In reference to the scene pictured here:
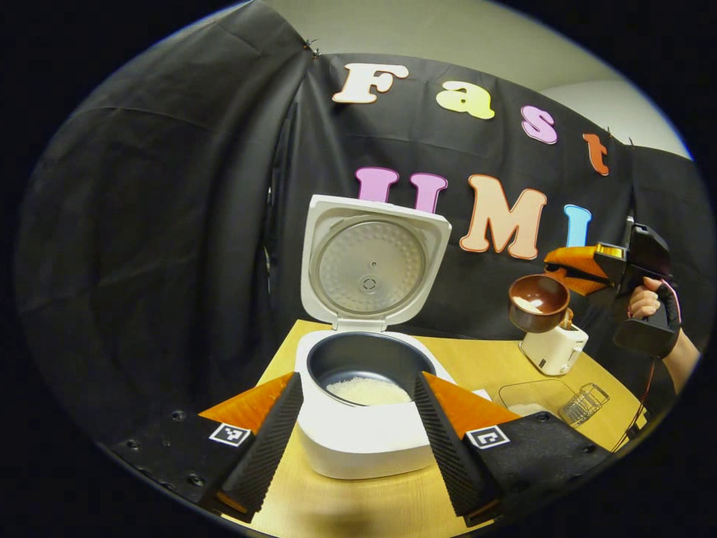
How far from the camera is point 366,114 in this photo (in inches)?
27.59

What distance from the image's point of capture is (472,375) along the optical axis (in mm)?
518

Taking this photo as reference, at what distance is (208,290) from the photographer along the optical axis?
57.7cm

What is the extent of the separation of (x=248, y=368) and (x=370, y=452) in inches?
30.29

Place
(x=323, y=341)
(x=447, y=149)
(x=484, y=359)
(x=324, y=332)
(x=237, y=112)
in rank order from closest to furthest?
(x=323, y=341) → (x=324, y=332) → (x=237, y=112) → (x=484, y=359) → (x=447, y=149)

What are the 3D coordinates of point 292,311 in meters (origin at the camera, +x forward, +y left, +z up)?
(0.790, 0.229, -0.165)

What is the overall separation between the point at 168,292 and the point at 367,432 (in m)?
0.529

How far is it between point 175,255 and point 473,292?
908 mm

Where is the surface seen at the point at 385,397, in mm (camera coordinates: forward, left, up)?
(362, -47, -257)

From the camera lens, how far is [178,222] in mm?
424

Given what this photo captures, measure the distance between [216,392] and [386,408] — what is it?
0.730 meters

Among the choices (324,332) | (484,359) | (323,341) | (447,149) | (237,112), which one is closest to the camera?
(323,341)

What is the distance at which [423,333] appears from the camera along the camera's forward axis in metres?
0.831

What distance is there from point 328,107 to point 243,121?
0.363 metres

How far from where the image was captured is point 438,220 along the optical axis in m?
0.353

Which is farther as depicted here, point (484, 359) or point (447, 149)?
point (447, 149)

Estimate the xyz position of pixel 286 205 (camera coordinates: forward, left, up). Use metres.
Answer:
(0.722, 0.233, 0.232)

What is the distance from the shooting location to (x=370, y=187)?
2.476 feet

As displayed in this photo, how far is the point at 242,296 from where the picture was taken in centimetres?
68.3

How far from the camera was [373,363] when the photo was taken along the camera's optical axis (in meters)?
0.413

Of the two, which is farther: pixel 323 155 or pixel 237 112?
pixel 323 155

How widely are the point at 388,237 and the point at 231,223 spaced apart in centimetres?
48.5

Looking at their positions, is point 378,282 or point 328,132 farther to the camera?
point 328,132
